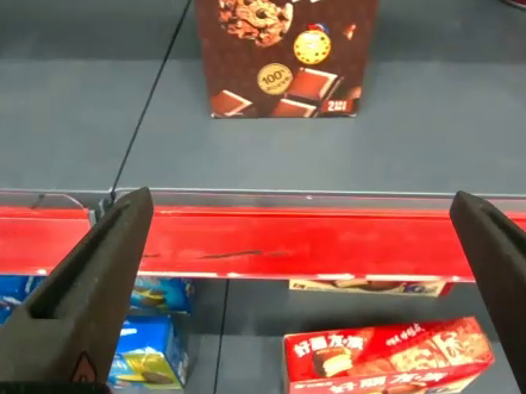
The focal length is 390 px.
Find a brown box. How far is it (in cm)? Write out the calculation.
Pixel: (285, 54)
Opposite edges: (202, 59), (368, 59)
Span in pixels = 368 - 202 = 166 px
True span ≈ 8.9 cm
Depth = focal length · true span / span in pixels = 390 · 8.9 / 166 = 20.9 cm
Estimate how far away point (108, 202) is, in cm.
20.4
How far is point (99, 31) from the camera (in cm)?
31.2
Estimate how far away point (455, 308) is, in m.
0.549
